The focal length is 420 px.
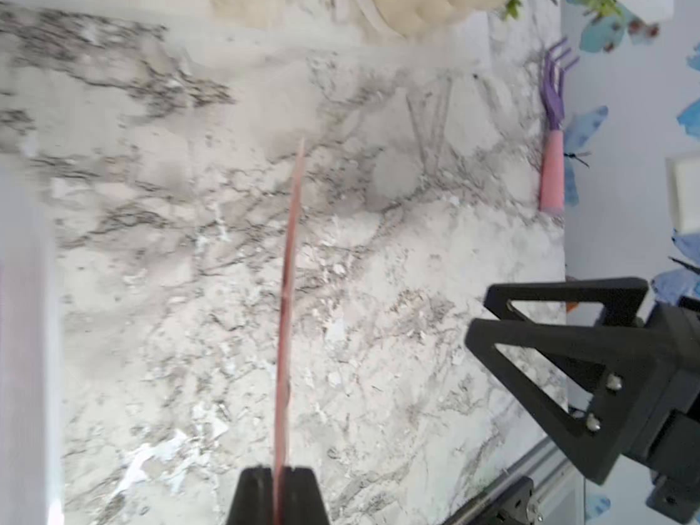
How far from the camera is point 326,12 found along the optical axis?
310 mm

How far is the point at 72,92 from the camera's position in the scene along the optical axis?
19.8 centimetres

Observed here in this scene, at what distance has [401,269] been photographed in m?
0.412

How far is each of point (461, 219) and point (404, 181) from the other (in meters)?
0.104

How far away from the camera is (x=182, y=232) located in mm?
248

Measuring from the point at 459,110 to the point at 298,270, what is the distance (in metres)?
0.271

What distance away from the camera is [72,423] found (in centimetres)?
20.5

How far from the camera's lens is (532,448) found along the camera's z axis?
0.634 metres

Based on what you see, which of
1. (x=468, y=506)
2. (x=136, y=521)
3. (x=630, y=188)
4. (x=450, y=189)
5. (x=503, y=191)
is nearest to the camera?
(x=136, y=521)

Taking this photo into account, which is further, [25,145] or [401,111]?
[401,111]

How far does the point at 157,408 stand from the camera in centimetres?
24.0

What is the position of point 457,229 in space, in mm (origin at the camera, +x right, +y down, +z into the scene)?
(110, -34, 481)

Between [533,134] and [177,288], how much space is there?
20.95 inches

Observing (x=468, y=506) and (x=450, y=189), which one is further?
(x=468, y=506)

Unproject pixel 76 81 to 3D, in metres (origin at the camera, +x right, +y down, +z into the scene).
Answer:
(-0.146, -0.091, 0.199)

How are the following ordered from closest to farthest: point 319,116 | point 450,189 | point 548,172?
point 319,116 < point 450,189 < point 548,172

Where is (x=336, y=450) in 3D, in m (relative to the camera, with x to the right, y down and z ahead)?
(-0.014, 0.144, 0.355)

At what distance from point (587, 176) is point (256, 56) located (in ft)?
1.919

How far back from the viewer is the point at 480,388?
523mm

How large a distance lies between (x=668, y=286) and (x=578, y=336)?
557 mm

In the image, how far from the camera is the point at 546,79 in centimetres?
61.9

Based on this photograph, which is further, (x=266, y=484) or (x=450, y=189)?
(x=450, y=189)

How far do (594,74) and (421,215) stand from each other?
0.430 metres
